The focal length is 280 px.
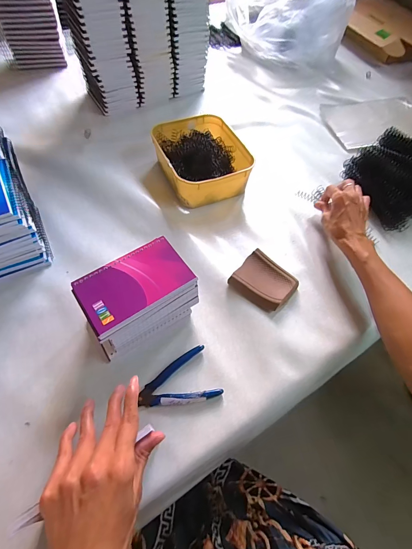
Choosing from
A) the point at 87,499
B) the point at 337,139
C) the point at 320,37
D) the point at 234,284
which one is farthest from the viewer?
the point at 320,37

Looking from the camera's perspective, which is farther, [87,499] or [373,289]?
[373,289]

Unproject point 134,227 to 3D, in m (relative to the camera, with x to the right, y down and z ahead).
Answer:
(-0.131, -0.085, 0.521)

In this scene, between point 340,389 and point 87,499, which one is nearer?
point 87,499

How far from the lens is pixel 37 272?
462 mm

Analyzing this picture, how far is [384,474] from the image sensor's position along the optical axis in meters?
1.08

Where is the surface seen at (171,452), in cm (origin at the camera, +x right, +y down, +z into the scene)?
(-4.1, 21.0, 33.6)

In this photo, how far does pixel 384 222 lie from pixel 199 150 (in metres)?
0.38

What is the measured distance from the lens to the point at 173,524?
1.388 feet

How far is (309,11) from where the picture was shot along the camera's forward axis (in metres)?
0.78

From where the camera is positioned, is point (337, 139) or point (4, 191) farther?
point (337, 139)

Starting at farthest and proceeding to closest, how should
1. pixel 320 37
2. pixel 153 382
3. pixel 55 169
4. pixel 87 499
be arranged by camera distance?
1. pixel 320 37
2. pixel 55 169
3. pixel 153 382
4. pixel 87 499

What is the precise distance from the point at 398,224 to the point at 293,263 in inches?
8.84

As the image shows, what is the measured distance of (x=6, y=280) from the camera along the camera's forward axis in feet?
1.49

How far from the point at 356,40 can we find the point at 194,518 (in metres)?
1.32

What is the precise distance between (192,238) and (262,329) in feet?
0.67

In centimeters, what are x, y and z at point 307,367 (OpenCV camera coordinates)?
(14.1, 12.9, 39.5)

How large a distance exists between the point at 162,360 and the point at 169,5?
737mm

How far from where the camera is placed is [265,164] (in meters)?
0.64

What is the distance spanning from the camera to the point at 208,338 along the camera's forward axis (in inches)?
16.25

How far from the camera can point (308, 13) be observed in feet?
2.58

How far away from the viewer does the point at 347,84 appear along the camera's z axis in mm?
878

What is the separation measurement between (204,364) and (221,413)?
6.5 cm
